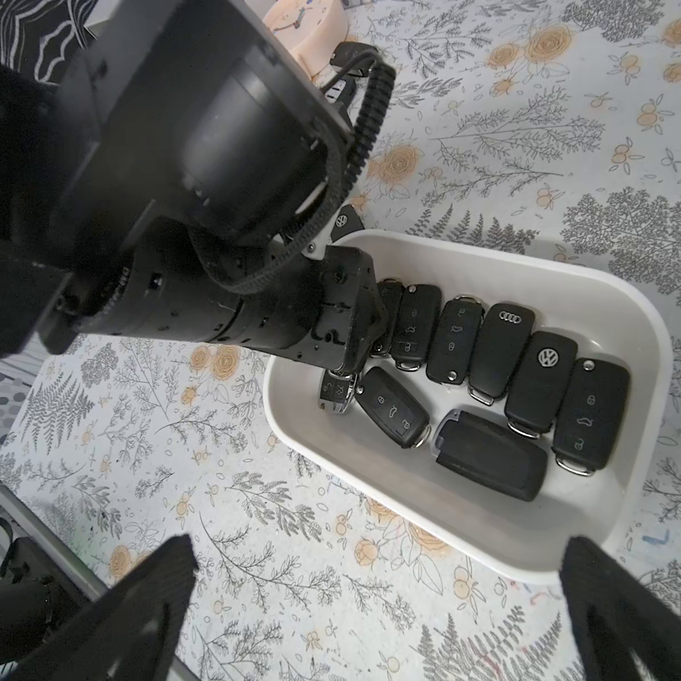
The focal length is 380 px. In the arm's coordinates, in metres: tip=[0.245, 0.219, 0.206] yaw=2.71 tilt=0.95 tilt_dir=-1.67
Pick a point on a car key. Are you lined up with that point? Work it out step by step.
Car key: at (592, 407)
Going straight down, the gripper lands at: (479, 538)
Error right in the picture: about 0.070 m
Error up in the picture: about 0.068 m
Picture right, in the arm's axes = (cos(yaw), sin(yaw)) = (cos(2.71), sin(2.71)) = (-0.908, 0.418)
Picture up, in the arm's axes = (-sin(yaw), cos(yaw)) = (-0.418, -0.908)
Move = error right * picture right + error up * picture up = 0.070 * (-0.908, 0.418) + 0.068 * (-0.418, -0.908) = (-0.092, -0.032) m
Target = tip + move = (0.245, 0.219) + (-0.092, -0.032) = (0.153, 0.187) m
Length of the move = sqrt((-0.092)^2 + (-0.032)^2) = 0.097 m
Lined up (within 0.02 m)? 0.097 >= 0.02, so no
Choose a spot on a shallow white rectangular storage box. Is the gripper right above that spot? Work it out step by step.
Shallow white rectangular storage box: at (513, 533)
Going straight down, the gripper lands at: (479, 538)
Error right in the picture: about 0.013 m
Error up in the picture: about 0.001 m
Picture right, in the arm's axes = (cos(yaw), sin(yaw)) = (cos(2.71), sin(2.71)) = (-0.908, 0.418)
Picture up, in the arm's axes = (-sin(yaw), cos(yaw)) = (-0.418, -0.908)
Move = error right * picture right + error up * picture up = 0.013 * (-0.908, 0.418) + 0.001 * (-0.418, -0.908) = (-0.012, 0.005) m
Target = tip + move = (0.245, 0.219) + (-0.012, 0.005) = (0.233, 0.224) m
Length of the move = sqrt((-0.012)^2 + 0.005^2) = 0.013 m
Lined up (within 0.02 m)? 0.013 < 0.02, so yes
